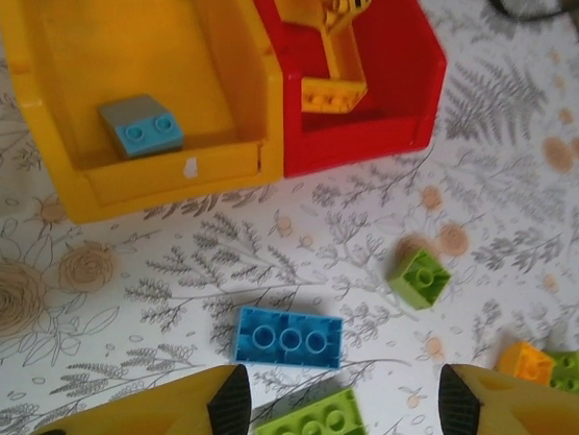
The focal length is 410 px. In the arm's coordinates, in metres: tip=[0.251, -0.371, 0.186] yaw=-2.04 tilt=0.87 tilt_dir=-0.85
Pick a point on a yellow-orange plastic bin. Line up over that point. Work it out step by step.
Yellow-orange plastic bin: at (89, 46)
Going straight down, the gripper lands at: (229, 380)
Gap right in the picture ≈ -0.107 m
Gap up in the picture ≈ 0.204 m
Picture right, in the arm's axes = (cos(yaw), sin(yaw)) = (cos(-2.04), sin(-2.04)) = (-0.452, -0.892)
Picture up, in the arm's axes = (-sin(yaw), cos(yaw)) = (0.892, -0.452)
Move = gap right × picture right + gap up × picture up = -0.107 × (-0.452, -0.892) + 0.204 × (0.892, -0.452) = (0.230, 0.003) m
Goal = tip + move = (0.251, -0.371) + (0.230, 0.003) = (0.481, -0.368) m
Distance to move = √(0.230² + 0.003²) = 0.230 m
Already lined up (within 0.02 m)? 0.230 ≥ 0.02, so no
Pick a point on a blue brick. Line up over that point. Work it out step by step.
Blue brick: at (272, 336)
Going straight down, the gripper lands at: (229, 380)
Gap right in the picture ≈ 0.020 m
Gap up in the picture ≈ 0.025 m
Picture right, in the arm's axes = (cos(yaw), sin(yaw)) = (cos(-2.04), sin(-2.04)) = (-0.452, -0.892)
Picture up, in the arm's axes = (-sin(yaw), cos(yaw)) = (0.892, -0.452)
Move = gap right × picture right + gap up × picture up = 0.020 × (-0.452, -0.892) + 0.025 × (0.892, -0.452) = (0.013, -0.029) m
Goal = tip + move = (0.251, -0.371) + (0.013, -0.029) = (0.264, -0.400) m
Distance to move = √(0.013² + (-0.029)²) = 0.032 m
Already lined up (within 0.02 m)? 0.032 ≥ 0.02, so no
